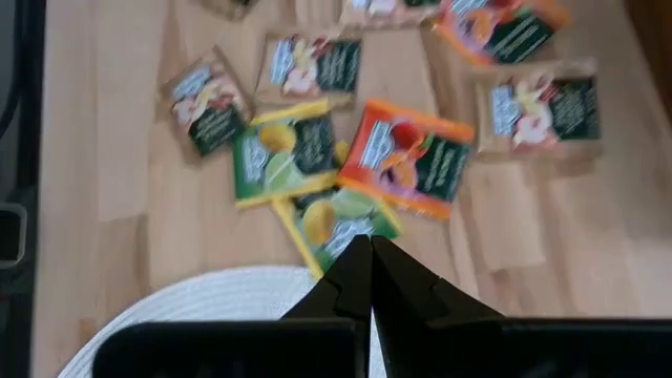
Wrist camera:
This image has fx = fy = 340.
<question>If you want to line up with the lime-green packet at (286, 167), is it a left or a right move? Use a full sentence.</question>
<answer>Aligning the TCP with the lime-green packet at (286, 167) requires a shift to the left.</answer>
<question>If you want to line up with the red-orange packet at (404, 166), is it a left or a right move? Use a full sentence.</question>
<answer>Aligning the TCP with the red-orange packet at (404, 166) requires a shift to the right.</answer>
<question>Report the distance the red-orange packet at (404, 166) lies ahead of the fingertips along the gripper's heading. Use a full sentence.</question>
<answer>In the gripper's forward direction, the gap from the tips to the red-orange packet at (404, 166) measures 0.121 m.</answer>
<question>Forward gap along the gripper's pointing direction between gripper tips and the lime-green packet at (286, 167)? Use a full sentence.</question>
<answer>The fingertips would draw even with the lime-green packet at (286, 167) after a forward move of 0.130 m.</answer>
